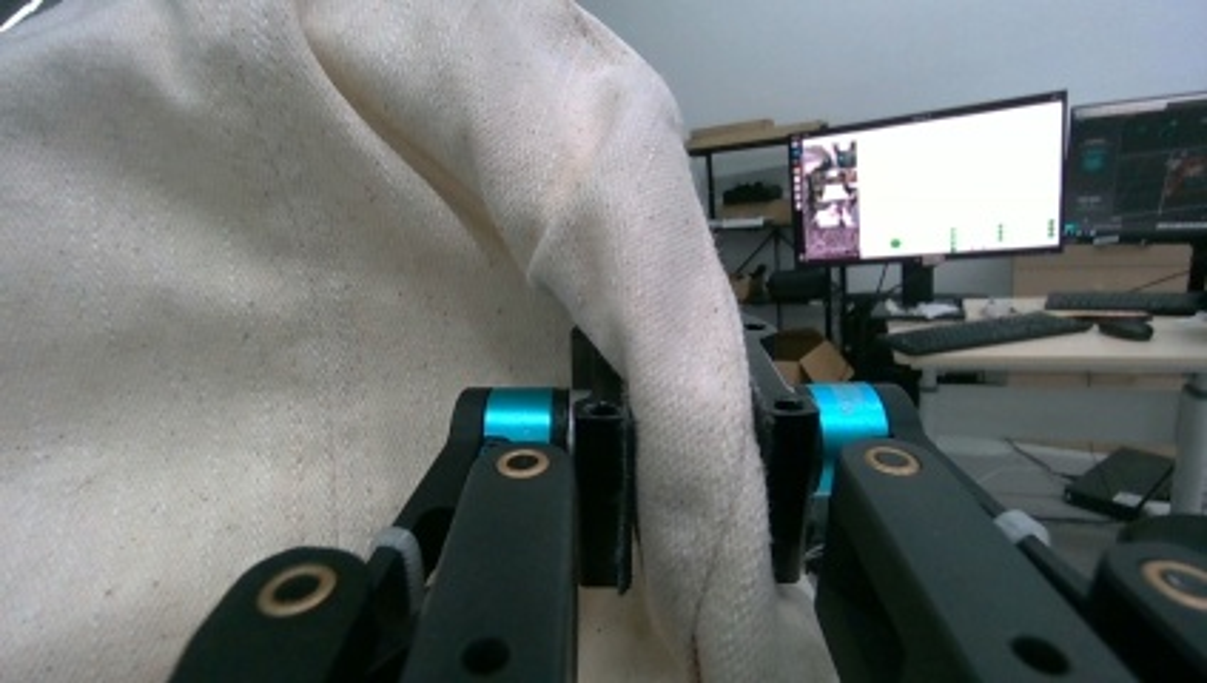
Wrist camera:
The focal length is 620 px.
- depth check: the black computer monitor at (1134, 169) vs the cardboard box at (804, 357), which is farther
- Given the black computer monitor at (1134, 169) and the cardboard box at (804, 357), the farther one from the lens is the cardboard box.
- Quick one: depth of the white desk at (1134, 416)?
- The distance from the camera to the white desk at (1134, 416) comes out to 158.9 centimeters.
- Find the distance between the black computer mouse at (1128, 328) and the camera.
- Measured from the camera, the black computer mouse at (1128, 328) is 128.1 centimeters away.
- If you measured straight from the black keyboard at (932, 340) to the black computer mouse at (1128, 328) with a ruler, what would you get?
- The black computer mouse at (1128, 328) lies at a distance from the black keyboard at (932, 340) of about 38.7 centimeters.
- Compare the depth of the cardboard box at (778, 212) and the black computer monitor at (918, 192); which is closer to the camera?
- Comparing the cardboard box at (778, 212) with the black computer monitor at (918, 192), the nearer to the camera is the black computer monitor.
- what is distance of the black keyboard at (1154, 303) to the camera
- Looking through the camera, the black keyboard at (1154, 303) is about 144.7 centimeters away.
